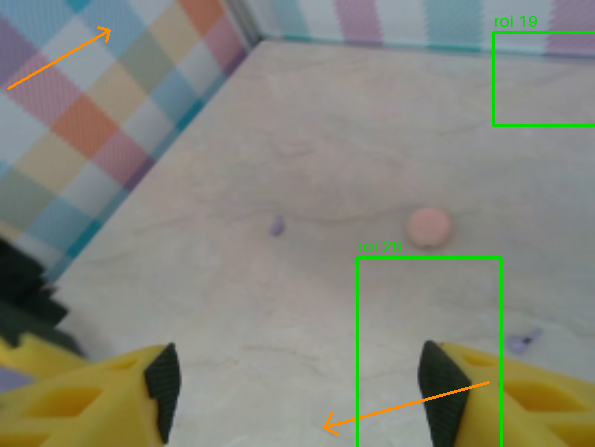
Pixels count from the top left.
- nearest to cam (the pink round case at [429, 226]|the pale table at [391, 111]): the pink round case
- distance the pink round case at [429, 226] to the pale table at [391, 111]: 22 cm
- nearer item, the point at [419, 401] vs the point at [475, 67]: the point at [419, 401]
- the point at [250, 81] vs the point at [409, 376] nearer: the point at [409, 376]
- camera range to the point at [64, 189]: 68 cm
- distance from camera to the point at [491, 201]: 42 cm
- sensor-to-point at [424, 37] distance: 61 cm
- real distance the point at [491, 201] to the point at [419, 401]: 24 cm
